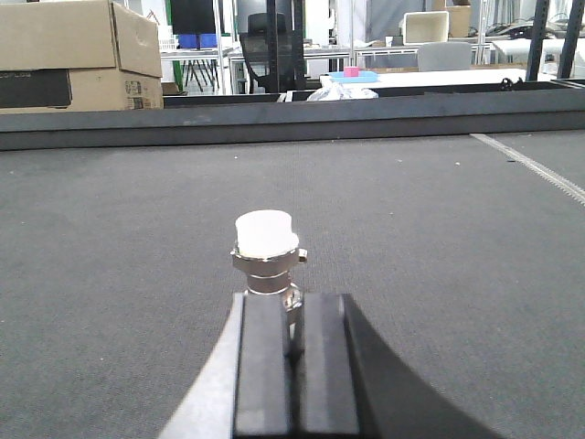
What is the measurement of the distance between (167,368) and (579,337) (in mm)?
310

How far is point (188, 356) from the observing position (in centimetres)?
34.8

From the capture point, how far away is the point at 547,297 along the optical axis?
39.7cm

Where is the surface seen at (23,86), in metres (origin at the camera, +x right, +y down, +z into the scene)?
(-0.561, -0.248, 0.953)

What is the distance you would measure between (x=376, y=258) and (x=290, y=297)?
15.7 centimetres

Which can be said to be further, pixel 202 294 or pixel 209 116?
pixel 209 116

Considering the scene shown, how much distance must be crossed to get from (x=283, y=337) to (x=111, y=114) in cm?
95.2

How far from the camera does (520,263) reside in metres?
0.452

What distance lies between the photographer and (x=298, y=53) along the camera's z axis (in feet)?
6.153

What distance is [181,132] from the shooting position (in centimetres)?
96.1

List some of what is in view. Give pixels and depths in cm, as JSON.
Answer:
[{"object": "valve", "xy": [266, 246], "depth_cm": 33.0}]

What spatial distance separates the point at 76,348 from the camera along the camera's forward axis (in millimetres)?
365

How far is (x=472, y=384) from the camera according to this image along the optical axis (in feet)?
1.001

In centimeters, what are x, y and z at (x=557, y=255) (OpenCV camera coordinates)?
(27.0, 5.2, 46.4)

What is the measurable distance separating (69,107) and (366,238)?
753 mm

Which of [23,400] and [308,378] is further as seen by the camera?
[23,400]

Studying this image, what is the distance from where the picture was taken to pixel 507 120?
940 mm

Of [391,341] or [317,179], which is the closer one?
[391,341]
